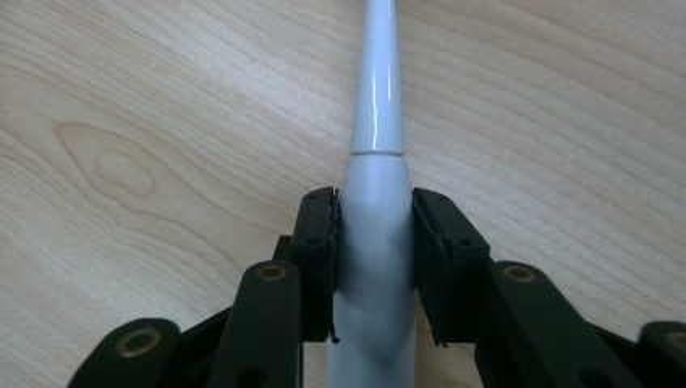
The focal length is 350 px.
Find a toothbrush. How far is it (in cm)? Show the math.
Position in the image: (372, 210)
Edge pixels: (340, 194), (411, 194)
Apparent span = 411 - 340 = 71 px
Physical span ≈ 1.8 cm
Distance from the camera = focal length × physical span / apparent span = 350 × 1.8 / 71 = 8.9 cm
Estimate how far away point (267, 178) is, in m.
0.122
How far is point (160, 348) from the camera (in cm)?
5.5
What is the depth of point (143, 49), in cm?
12.8
